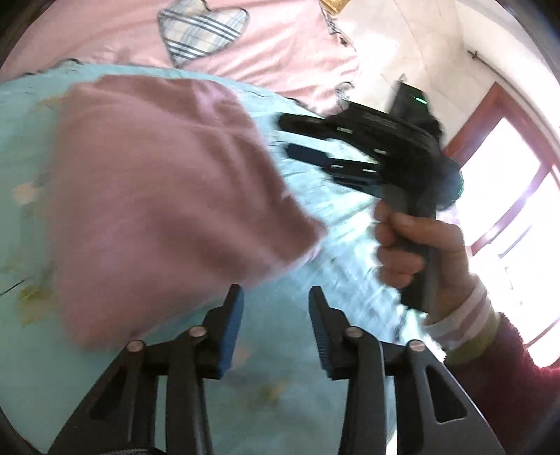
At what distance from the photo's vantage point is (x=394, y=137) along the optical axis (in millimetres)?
122

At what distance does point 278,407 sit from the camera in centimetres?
12.3

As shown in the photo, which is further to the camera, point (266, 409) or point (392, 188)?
point (392, 188)

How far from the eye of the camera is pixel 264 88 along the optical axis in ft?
1.517

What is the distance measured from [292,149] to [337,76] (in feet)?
1.837

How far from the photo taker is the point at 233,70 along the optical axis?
0.386m

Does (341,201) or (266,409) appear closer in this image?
(266,409)

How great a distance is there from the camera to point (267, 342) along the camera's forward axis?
0.504 ft

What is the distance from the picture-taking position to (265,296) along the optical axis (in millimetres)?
179

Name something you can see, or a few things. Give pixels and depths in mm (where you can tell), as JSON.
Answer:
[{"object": "pink knitted garment", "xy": [151, 196]}, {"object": "light blue flowered sheet", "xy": [280, 368], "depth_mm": 145}]

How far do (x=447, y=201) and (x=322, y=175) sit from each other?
0.256 meters

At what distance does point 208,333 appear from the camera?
74mm

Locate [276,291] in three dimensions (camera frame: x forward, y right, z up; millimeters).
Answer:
(187, 1, -49)

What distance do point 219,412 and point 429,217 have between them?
210 mm

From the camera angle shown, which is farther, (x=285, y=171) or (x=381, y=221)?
(x=285, y=171)

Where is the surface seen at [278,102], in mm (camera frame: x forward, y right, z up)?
(458, 5, 328)

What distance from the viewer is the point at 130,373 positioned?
48 mm
